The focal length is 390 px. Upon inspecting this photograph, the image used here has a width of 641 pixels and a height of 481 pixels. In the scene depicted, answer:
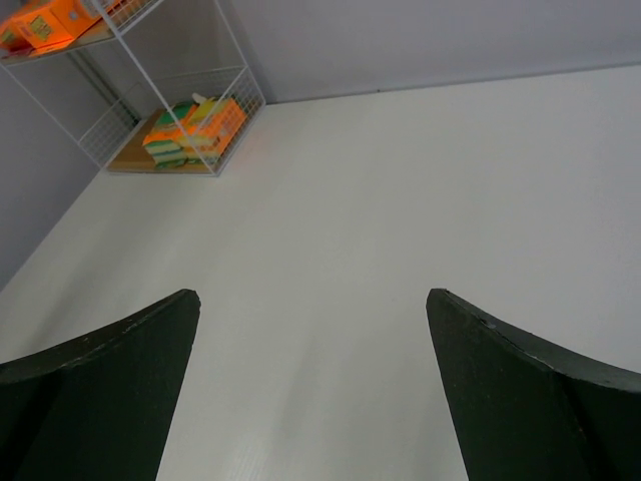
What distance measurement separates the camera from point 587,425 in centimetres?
6.3

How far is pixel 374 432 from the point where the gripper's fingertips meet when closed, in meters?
0.245

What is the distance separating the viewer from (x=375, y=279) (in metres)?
0.433

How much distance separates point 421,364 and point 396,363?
2.3cm

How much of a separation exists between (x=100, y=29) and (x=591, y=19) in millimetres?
633

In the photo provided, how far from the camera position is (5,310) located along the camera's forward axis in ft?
2.093

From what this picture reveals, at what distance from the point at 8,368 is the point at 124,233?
25.03 inches

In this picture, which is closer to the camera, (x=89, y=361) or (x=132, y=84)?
(x=89, y=361)

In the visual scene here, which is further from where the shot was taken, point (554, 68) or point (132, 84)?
point (132, 84)

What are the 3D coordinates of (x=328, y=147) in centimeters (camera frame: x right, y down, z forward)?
(1.2, -14.8, 60.4)

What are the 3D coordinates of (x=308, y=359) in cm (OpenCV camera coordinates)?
(-1.2, 11.8, 40.2)

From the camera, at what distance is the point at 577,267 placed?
14.38 inches

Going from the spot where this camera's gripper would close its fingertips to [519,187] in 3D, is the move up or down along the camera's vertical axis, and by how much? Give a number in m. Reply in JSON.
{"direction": "up", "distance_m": 0.083}

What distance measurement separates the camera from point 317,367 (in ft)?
1.293

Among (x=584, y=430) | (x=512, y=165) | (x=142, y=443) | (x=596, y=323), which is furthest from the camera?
(x=512, y=165)

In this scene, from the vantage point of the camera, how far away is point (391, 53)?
2.039 feet

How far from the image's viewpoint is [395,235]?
459mm

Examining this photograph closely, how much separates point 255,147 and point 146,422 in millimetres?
609

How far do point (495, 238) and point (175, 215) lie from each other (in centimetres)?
47.5

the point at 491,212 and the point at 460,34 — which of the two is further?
the point at 460,34

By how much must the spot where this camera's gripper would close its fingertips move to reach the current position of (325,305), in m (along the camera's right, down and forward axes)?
(0.009, 0.048, 0.286)

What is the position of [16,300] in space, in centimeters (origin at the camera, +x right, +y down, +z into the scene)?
(-50.4, 9.3, 64.3)

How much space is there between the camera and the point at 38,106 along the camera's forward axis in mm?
767

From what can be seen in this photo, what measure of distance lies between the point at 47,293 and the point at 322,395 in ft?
1.685

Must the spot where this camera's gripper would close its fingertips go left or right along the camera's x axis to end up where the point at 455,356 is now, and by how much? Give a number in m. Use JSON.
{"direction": "right", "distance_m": 0.046}

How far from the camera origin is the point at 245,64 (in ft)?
2.341

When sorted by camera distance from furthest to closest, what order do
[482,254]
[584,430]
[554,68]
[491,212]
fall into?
[554,68] > [491,212] > [482,254] > [584,430]
